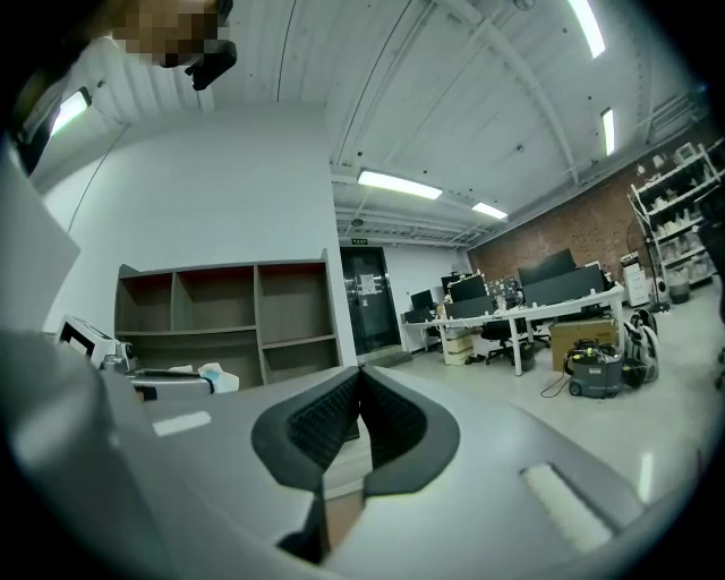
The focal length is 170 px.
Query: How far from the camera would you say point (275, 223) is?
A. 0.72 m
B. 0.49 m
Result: A.
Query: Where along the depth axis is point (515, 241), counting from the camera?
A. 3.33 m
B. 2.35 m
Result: A.
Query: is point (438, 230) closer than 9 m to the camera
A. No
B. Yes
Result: B.
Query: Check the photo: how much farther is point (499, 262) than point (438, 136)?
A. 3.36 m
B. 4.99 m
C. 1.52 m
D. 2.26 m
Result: D.
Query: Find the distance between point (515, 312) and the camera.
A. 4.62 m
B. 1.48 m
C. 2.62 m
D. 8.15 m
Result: B.
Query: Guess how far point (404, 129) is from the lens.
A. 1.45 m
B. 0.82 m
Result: A.
